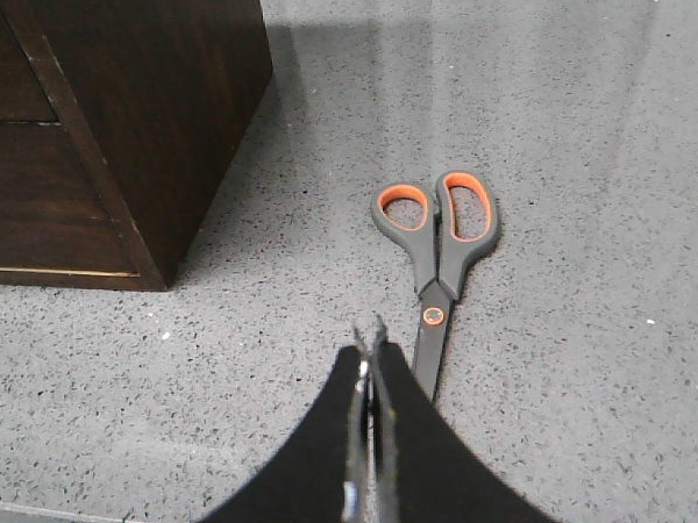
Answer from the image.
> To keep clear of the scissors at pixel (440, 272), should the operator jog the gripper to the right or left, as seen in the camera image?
left
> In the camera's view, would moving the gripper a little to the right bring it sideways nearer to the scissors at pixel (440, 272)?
yes
